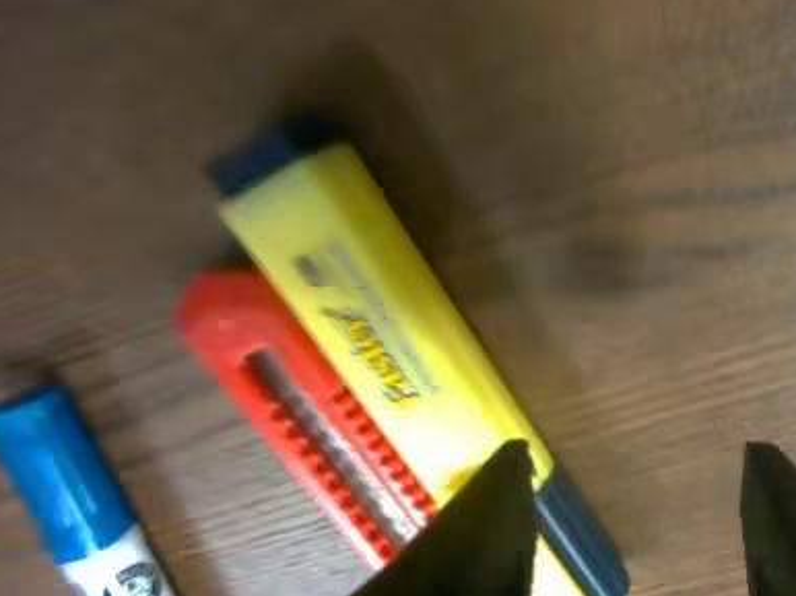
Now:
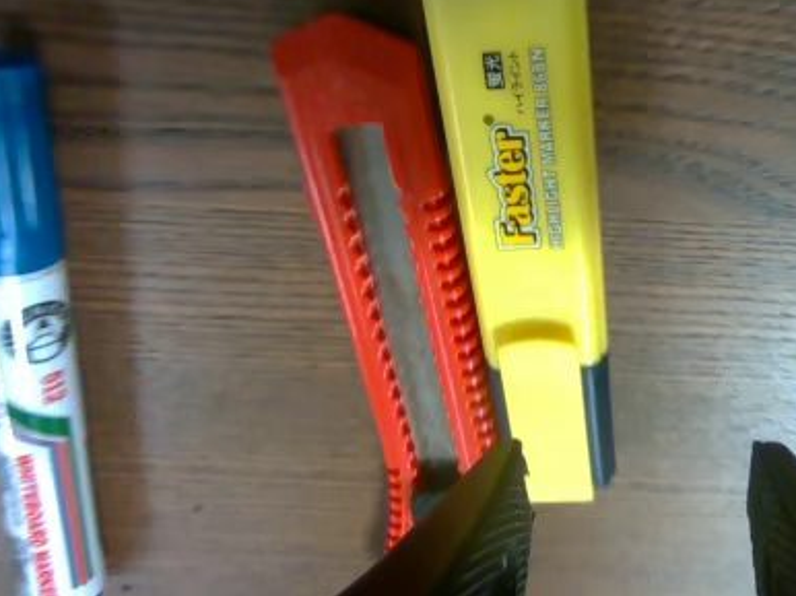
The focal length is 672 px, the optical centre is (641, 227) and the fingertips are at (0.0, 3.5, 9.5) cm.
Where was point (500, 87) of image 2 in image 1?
[322, 282]
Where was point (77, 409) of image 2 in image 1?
out of view
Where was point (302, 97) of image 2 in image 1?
[204, 345]
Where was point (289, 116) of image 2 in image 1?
[204, 362]
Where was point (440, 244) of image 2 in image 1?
[362, 426]
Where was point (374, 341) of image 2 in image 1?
[357, 525]
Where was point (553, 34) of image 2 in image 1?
[335, 224]
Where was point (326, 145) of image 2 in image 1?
[239, 375]
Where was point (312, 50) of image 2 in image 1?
[195, 306]
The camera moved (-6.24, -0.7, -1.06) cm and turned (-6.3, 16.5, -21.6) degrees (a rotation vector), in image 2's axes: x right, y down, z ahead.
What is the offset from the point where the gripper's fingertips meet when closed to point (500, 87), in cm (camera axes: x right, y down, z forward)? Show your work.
Same point in image 1: (322, 282)
Lens distortion: small
With the camera's turn undone = (322, 282) rotated by (6.3, -16.5, 21.6) degrees = (57, 23)
Shift in x = 57 - 500 = -443 px
Pixels from centre = 57 - 641 = -584 px
Depth = (focal length * move right - pixels from centre * move ahead) / shift = (672 * (-6.24) - (-584) * (-1.06)) / (-443) = (-4193.28 - 619.04) / (-443) = -4812.32 / (-443) = 10.9 cm
Right of the camera = (x - centre x) * depth / focal length = (500 - 641) * 10.9 / 672 = -2.3 cm
Down from the camera = (y - centre y) * depth / focal length = (87 - 227) * 10.9 / 672 = -2.3 cm
From the fingertips = (right, down, depth) - fingertips = (-2.3, -2.3, 10.9) - (0.0, 3.5, 9.5) = (-2.3, -5.8, 1.4) cm
Between the fingers? no
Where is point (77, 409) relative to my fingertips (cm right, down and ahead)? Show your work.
Same point in image 1: out of view, so can't triangulate
Depth by eye ~ 13.9 cm
Right of the camera = (x - centre x) * depth / focal length = (77 - 641) * 13.9 / 672 = -11.7 cm
Down from the camera = (y - centre y) * depth / focal length = (409 - 227) * 13.9 / 672 = 3.8 cm
From the fingertips = (right, down, depth) - fingertips = (-11.7, 3.8, 13.9) - (0.0, 3.5, 9.5) = (-11.7, 0.3, 4.4) cm
Between the fingers? no
